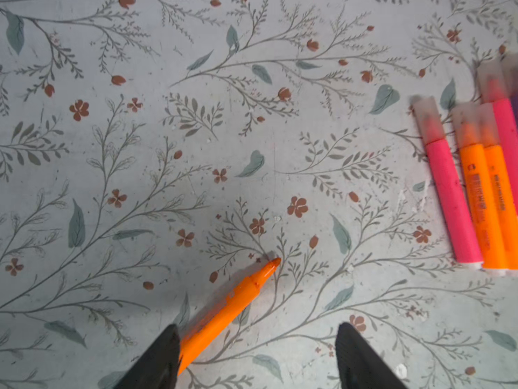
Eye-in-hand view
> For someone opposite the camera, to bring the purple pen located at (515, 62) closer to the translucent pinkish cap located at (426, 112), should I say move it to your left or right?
right
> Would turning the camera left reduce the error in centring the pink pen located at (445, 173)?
no
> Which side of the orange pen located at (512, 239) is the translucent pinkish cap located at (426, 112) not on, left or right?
right
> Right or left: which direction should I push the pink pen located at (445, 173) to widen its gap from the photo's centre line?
right
